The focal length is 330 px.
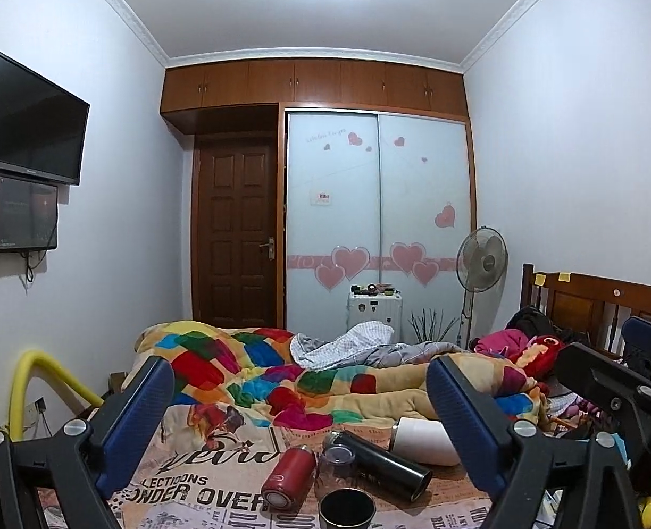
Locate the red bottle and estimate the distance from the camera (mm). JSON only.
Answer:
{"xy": [286, 479], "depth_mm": 419}

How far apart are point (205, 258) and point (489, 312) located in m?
2.529

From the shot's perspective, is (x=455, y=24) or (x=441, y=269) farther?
(x=441, y=269)

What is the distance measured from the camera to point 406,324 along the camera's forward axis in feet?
8.039

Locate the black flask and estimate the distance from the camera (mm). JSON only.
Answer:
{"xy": [379, 463], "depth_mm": 463}

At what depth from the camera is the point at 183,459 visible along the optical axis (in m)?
0.529

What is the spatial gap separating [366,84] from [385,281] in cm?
157.2

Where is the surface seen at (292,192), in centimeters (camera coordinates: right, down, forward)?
(-24.5, -54.2, 240.4)

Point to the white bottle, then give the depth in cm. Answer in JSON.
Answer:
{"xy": [422, 439], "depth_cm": 50.4}

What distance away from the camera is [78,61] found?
1.098m

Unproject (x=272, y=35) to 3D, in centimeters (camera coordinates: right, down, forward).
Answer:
(-36.5, -174.5, 202.0)

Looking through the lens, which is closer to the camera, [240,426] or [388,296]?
[240,426]

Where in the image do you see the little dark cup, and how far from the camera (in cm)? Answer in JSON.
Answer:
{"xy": [347, 516], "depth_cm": 35.2}

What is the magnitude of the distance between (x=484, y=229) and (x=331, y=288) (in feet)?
3.877

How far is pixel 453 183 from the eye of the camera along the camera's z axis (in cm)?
243.7

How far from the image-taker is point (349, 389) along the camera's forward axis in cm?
100.7

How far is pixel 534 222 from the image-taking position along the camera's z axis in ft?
5.490

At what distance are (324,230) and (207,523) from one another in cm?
217.8

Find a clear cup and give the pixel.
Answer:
(337, 463)

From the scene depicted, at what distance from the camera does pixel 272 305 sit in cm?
301.6

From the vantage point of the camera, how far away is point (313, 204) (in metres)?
2.416

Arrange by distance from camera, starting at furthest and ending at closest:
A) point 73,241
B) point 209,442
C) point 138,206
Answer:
point 138,206 → point 73,241 → point 209,442
